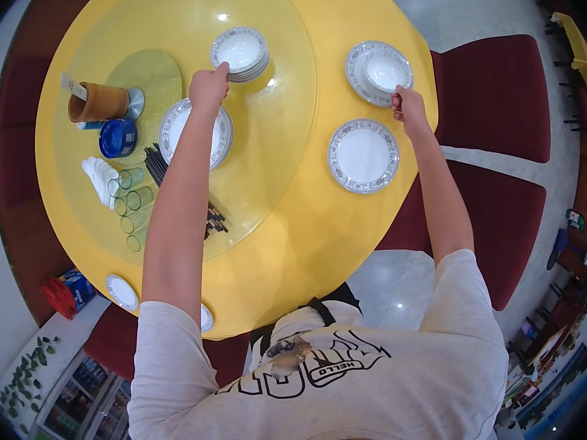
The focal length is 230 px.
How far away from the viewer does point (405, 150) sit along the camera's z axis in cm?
50.1

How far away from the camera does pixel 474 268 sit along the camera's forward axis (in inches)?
10.07

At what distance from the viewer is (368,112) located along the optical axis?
1.550 feet

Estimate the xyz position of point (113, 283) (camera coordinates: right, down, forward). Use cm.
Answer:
(-70.2, 25.2, 65.0)

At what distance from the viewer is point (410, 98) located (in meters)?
0.363

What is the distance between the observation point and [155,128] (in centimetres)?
45.3

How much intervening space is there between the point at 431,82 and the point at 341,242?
1.663ft

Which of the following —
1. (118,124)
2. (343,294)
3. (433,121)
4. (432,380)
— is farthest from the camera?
(343,294)

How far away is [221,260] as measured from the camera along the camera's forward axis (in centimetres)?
59.3

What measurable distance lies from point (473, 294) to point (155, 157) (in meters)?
0.689

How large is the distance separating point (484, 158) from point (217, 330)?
188.5cm

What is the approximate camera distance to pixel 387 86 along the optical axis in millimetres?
400

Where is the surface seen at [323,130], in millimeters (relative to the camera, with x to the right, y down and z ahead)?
(69, -205, 486)

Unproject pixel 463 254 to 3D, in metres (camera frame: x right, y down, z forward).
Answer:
(0.272, 0.056, 0.282)

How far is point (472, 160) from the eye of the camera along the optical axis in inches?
47.28

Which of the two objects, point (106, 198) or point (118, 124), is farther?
point (106, 198)

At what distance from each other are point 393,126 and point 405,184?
0.491 ft

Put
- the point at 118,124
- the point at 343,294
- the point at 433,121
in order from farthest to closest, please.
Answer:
the point at 343,294
the point at 433,121
the point at 118,124

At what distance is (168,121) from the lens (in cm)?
41.7

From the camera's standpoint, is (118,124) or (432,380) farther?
(118,124)

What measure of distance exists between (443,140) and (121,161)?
111.5 centimetres

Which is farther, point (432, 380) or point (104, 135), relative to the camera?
point (104, 135)

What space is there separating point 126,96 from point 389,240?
1.011 m
